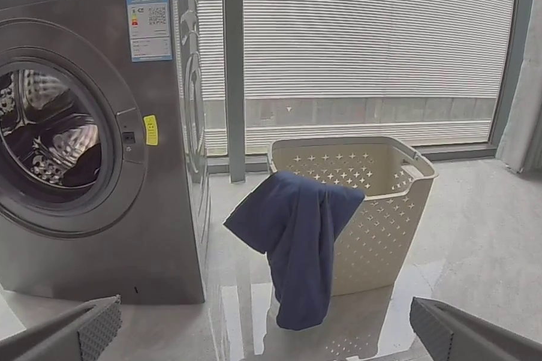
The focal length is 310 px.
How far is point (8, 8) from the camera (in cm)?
41.1
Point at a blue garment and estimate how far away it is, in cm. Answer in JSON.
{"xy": [294, 217], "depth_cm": 57.6}
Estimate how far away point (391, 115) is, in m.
1.432
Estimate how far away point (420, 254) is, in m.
0.873
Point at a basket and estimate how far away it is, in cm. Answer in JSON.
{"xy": [394, 175], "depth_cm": 83.0}
